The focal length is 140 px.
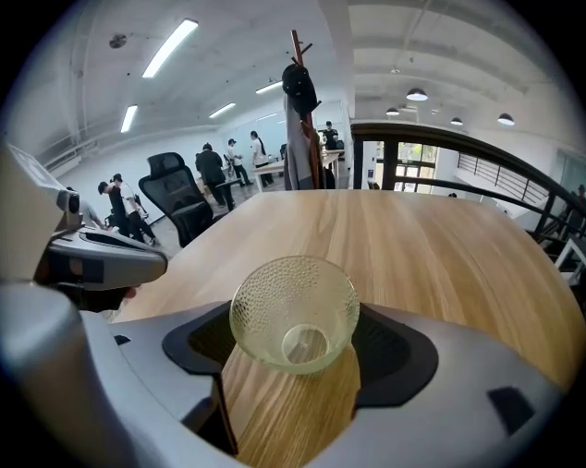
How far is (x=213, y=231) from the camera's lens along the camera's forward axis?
1.355 feet

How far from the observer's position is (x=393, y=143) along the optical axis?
45.1 centimetres

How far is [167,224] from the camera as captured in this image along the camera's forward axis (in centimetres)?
307.8

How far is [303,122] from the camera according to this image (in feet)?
2.20

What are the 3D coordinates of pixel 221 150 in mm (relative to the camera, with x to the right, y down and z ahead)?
(-2882, -3349, 4750)

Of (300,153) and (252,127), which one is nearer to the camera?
(300,153)

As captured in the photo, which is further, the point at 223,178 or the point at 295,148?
the point at 223,178

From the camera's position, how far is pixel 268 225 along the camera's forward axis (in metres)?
0.38

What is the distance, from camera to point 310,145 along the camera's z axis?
75.6 centimetres

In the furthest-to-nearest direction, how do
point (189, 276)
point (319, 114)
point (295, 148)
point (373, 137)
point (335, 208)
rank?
1. point (319, 114)
2. point (295, 148)
3. point (373, 137)
4. point (335, 208)
5. point (189, 276)

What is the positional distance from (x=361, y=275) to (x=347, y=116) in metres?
5.69

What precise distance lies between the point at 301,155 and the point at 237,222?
2.006 feet

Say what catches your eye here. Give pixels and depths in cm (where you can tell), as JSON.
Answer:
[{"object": "small dimpled glass cup", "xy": [294, 313]}, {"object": "coat stand", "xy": [301, 118], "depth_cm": 66.6}]

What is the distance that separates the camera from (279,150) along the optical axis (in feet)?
14.83

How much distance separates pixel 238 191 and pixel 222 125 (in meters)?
2.91

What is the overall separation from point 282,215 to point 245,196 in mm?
3677

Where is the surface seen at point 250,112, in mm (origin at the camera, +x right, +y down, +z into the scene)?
(-1495, -4233, 3795)

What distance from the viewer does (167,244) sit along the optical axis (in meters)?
2.15
